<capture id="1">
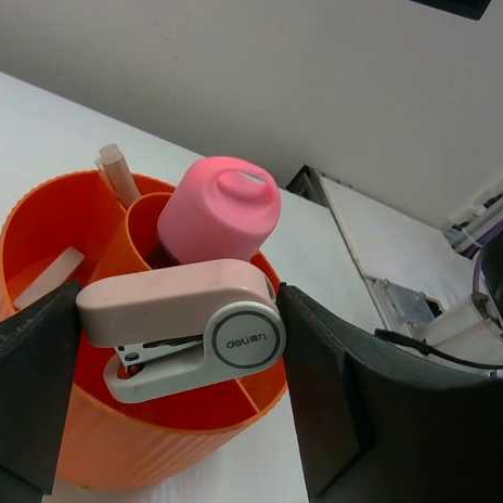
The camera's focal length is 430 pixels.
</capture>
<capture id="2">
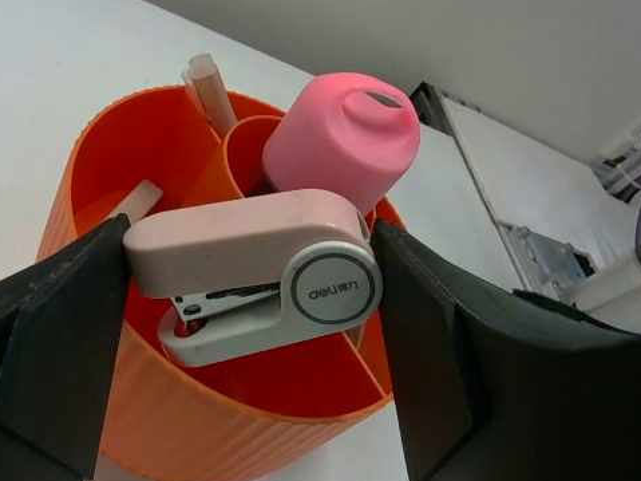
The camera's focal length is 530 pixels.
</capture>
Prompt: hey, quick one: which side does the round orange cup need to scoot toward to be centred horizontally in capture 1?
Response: right

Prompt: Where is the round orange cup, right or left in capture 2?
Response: left

